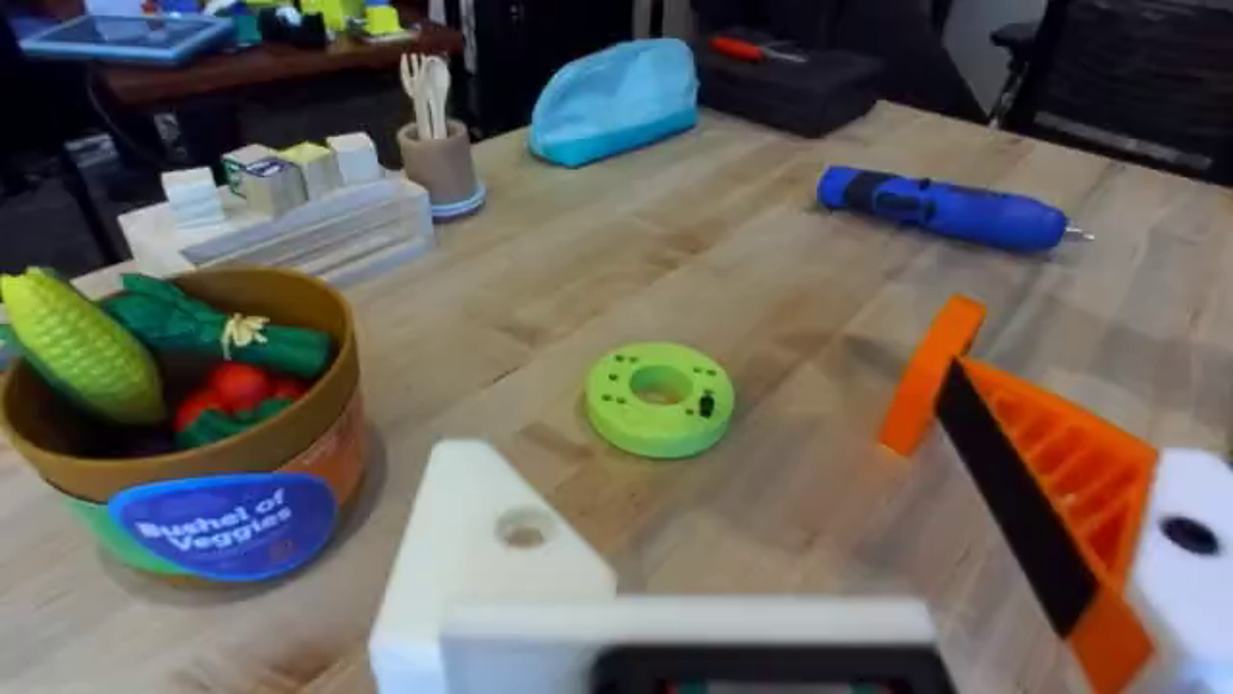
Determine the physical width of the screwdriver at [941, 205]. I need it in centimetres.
4.4 cm.

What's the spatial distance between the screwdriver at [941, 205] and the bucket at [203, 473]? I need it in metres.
0.581 m.

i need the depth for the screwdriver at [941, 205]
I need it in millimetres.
604 mm.

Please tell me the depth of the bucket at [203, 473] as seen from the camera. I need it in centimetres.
26.2 cm.

